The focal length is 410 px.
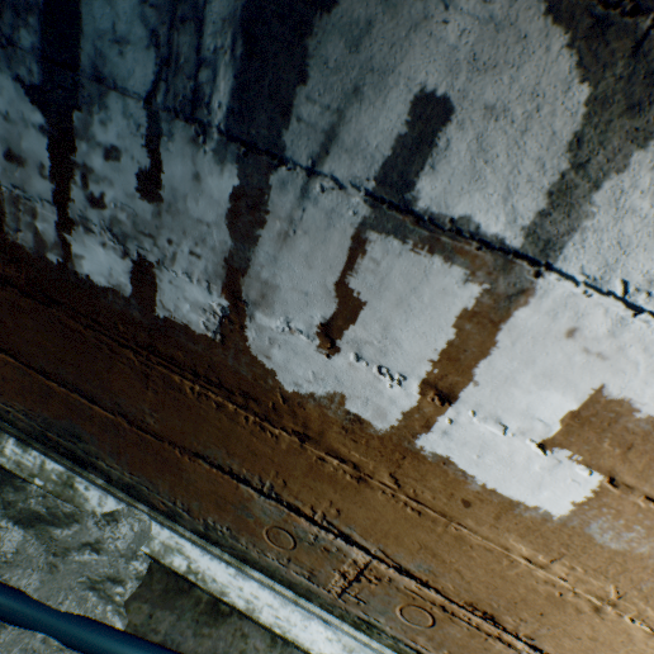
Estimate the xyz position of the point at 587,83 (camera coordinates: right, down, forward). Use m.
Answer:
(0.36, -0.34, 0.63)

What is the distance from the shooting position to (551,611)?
43.2 inches

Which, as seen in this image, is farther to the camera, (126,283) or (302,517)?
(302,517)

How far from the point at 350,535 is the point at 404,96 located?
3.78 ft

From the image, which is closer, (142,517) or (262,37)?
(262,37)

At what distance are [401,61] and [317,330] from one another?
518mm

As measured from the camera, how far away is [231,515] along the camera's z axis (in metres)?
1.38

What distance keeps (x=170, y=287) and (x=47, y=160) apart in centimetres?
42

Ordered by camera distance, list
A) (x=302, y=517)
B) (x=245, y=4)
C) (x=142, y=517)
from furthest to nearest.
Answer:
(x=142, y=517)
(x=302, y=517)
(x=245, y=4)

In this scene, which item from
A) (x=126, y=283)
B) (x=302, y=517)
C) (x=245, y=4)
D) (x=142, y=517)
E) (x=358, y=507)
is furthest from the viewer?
(x=142, y=517)

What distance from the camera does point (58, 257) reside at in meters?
1.10

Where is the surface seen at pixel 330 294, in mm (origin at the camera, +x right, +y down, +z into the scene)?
(3, -67, 895)

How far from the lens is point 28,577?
130 centimetres

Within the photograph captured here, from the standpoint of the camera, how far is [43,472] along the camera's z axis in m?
1.59

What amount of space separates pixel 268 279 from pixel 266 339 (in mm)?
157

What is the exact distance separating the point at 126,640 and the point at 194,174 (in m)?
1.48

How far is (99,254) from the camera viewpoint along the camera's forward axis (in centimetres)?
105

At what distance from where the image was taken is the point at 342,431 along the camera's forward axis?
1.05 meters

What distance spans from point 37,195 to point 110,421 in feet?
2.48

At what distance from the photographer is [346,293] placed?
88cm

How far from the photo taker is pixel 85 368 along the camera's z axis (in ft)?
4.20

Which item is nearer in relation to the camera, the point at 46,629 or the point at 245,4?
the point at 245,4

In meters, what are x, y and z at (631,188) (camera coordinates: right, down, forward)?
(0.46, -0.21, 0.67)
